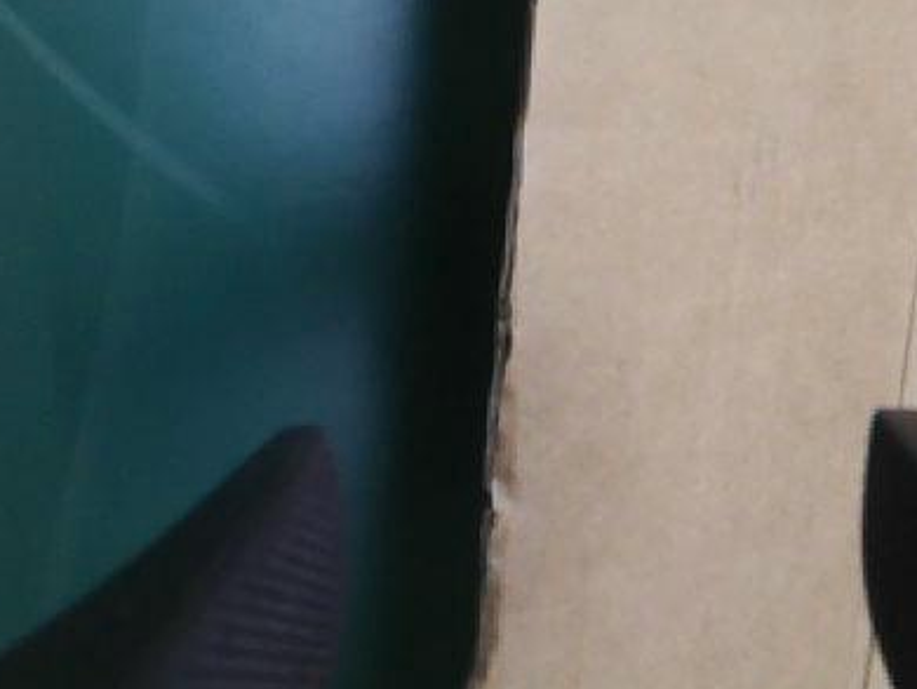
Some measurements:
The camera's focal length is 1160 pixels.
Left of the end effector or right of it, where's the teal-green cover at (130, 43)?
left
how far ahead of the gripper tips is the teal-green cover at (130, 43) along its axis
69 mm
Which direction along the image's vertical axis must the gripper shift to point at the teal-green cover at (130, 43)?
up
